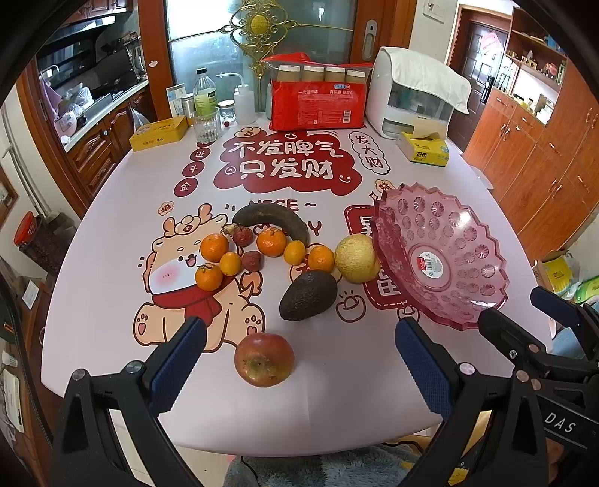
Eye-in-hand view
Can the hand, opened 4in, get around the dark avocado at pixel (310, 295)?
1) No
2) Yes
2)
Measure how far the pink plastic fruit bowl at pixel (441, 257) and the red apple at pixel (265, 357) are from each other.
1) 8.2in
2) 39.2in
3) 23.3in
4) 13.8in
4)
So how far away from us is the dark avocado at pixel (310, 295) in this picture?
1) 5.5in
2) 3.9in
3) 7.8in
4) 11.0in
4)
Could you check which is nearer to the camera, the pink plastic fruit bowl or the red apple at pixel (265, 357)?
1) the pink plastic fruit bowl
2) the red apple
2)
